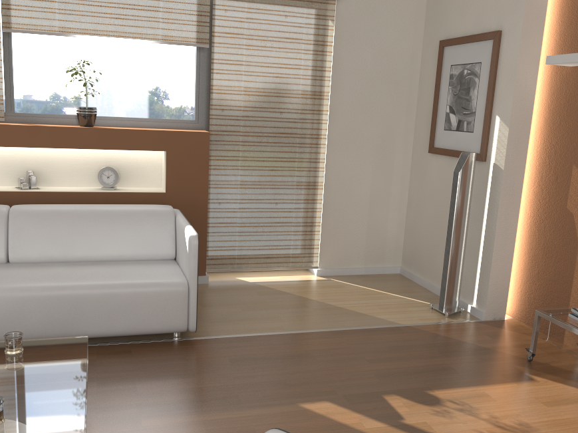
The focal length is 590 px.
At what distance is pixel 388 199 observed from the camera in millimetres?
5195

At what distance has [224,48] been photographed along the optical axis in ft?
14.8

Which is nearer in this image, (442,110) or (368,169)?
(442,110)

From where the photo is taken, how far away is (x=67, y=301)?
3.23 metres

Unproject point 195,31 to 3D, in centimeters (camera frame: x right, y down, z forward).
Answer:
(-70, -138, 441)

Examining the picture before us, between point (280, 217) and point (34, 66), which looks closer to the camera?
point (34, 66)

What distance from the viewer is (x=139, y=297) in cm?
335

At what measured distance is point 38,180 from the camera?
4.42 metres

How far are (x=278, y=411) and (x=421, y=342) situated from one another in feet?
4.30

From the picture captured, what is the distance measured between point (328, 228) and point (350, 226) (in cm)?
21

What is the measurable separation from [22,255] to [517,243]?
11.0ft

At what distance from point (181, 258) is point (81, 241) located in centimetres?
67

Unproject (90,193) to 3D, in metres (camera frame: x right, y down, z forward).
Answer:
(-1.47, -0.17, 4.31)

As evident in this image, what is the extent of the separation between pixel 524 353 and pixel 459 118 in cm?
180

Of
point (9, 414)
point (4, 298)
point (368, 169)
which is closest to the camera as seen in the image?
point (9, 414)

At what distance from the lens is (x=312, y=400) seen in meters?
2.89

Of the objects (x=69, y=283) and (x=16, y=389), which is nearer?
(x=16, y=389)

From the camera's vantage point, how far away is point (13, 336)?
2564 mm

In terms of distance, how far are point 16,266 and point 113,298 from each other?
75cm

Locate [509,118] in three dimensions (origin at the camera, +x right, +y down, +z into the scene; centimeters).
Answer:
(146, -65, 398)

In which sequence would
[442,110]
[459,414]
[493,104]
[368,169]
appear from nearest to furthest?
[459,414] → [493,104] → [442,110] → [368,169]

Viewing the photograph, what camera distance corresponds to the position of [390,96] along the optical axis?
5016mm

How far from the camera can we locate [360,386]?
10.1 ft
